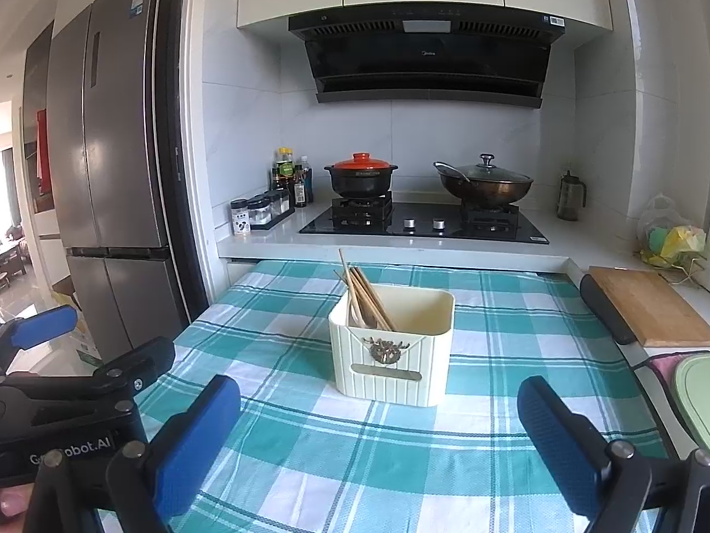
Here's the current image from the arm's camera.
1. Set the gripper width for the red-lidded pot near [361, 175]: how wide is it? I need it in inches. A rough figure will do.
About 8 in across.
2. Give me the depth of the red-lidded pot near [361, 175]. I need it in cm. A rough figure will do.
The depth is 105 cm.
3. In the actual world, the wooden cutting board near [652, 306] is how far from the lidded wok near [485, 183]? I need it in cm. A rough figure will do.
Estimated: 60 cm.
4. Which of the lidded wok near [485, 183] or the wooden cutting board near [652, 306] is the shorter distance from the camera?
It's the wooden cutting board.
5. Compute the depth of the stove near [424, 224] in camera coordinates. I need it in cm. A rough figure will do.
I'd estimate 105 cm.
